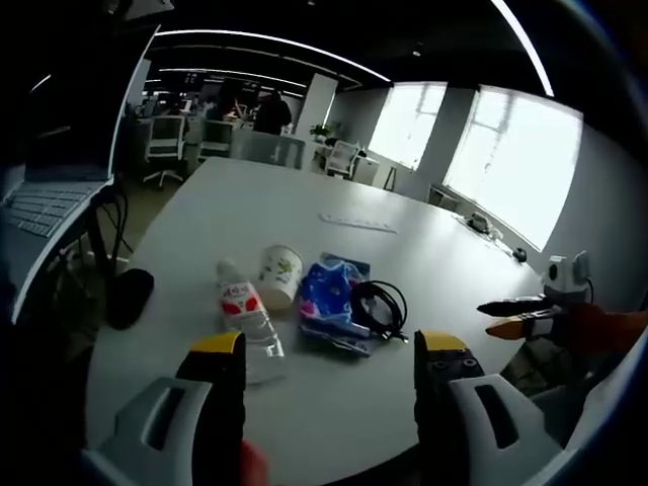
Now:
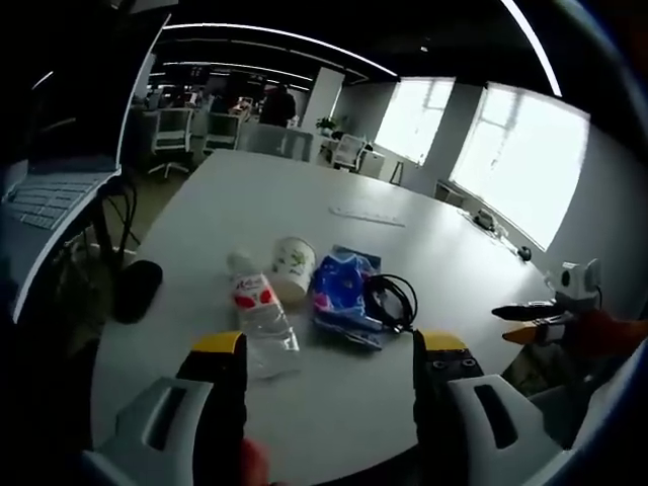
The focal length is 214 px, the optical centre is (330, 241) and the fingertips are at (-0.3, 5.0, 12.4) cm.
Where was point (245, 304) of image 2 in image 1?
[231, 311]
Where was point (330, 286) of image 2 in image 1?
[318, 293]
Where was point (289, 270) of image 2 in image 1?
[275, 278]
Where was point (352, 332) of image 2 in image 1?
[339, 339]
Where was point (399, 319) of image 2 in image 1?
[388, 325]
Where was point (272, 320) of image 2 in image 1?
[257, 327]
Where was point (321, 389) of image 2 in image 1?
[307, 395]
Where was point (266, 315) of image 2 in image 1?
[251, 321]
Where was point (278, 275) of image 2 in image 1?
[265, 283]
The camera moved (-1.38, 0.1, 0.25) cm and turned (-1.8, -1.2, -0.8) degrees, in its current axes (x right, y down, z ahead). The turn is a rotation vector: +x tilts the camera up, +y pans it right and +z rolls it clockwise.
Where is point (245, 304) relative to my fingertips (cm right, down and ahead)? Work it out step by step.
Same point in image 1: (231, 311)
Lens distortion: too large to triangulate
Depth: about 21.0 cm
Right of the camera: about -9.1 cm
Down from the camera: about 6.7 cm
From the fingertips = (right, down, depth) - fingertips = (-9.1, 6.7, 21.0) - (-0.3, 5.0, 12.4) = (-8.8, 1.7, 8.6) cm
Between the fingers? no
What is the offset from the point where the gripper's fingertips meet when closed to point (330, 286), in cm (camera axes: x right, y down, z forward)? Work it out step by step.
Same point in image 1: (318, 293)
Lens distortion: small
Without the rotation = (318, 293) rotated by (1.8, 1.2, 0.8) degrees = (322, 286)
Disparity in x = 322 - 330 = -8 px, too small to triangulate
Depth: about 32.3 cm
Right of the camera = (x - centre x) * depth / focal length = (330 - 330) * 32.3 / 214 = 0.0 cm
Down from the camera = (y - centre y) * depth / focal length = (286 - 241) * 32.3 / 214 = 6.8 cm
From the fingertips = (right, down, depth) - fingertips = (0.0, 6.8, 32.3) - (-0.3, 5.0, 12.4) = (0.3, 1.8, 19.9) cm
Between the fingers? no
